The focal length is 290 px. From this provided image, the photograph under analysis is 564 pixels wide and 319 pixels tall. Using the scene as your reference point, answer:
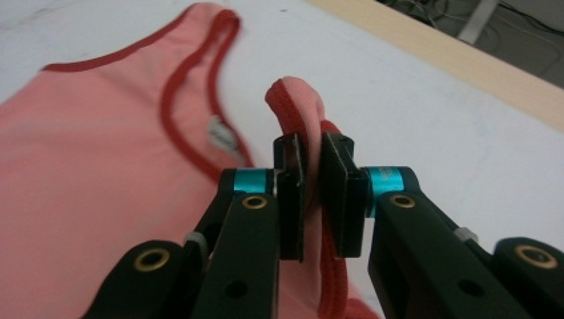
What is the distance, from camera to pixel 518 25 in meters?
1.325

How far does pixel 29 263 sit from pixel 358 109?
244 millimetres

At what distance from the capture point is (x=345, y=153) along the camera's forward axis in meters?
0.087

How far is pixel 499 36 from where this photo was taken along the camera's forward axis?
1.289m

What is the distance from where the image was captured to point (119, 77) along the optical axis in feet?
0.807

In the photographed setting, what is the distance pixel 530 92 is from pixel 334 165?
282 millimetres

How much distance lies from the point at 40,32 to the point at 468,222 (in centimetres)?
39.7

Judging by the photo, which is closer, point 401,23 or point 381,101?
point 381,101

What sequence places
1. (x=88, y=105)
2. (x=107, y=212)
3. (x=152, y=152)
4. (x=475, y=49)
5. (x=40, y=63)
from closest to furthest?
1. (x=107, y=212)
2. (x=152, y=152)
3. (x=88, y=105)
4. (x=40, y=63)
5. (x=475, y=49)

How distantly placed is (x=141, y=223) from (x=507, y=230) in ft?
0.779

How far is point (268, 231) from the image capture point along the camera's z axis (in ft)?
0.198

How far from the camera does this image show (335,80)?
248 mm

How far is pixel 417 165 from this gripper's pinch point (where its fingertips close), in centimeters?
13.2

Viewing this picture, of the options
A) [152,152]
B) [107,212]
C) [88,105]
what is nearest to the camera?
[107,212]

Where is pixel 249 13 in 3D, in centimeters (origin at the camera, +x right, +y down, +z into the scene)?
(-3.3, -14.7, 29.2)

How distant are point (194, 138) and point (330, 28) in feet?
0.564

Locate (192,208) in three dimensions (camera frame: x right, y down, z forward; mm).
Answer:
(-59, 32, 191)

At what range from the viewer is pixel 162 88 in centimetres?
23.9

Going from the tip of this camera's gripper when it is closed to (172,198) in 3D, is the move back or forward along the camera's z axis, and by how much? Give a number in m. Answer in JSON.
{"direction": "forward", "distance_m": 0.081}

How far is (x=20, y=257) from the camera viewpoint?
0.571ft

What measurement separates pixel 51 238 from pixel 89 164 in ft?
0.175

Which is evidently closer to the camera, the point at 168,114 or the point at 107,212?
the point at 107,212

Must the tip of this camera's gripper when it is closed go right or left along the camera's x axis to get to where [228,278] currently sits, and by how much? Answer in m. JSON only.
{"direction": "left", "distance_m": 0.018}

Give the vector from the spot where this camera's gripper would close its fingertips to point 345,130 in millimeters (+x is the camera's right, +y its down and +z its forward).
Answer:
(40, -28, 111)

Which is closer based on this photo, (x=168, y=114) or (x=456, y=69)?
(x=168, y=114)

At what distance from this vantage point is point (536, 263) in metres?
0.054

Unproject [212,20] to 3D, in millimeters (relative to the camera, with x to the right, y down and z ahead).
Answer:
(-63, -127, 263)
